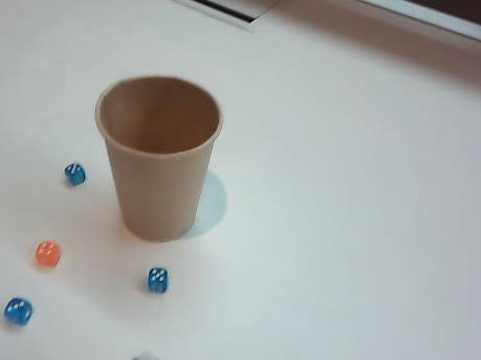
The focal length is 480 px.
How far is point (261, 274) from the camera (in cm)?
31.0
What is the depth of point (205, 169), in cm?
28.4
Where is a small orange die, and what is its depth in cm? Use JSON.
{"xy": [49, 250], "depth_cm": 30.1}
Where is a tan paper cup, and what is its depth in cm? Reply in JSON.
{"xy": [158, 122], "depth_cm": 31.6}
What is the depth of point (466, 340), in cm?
28.5
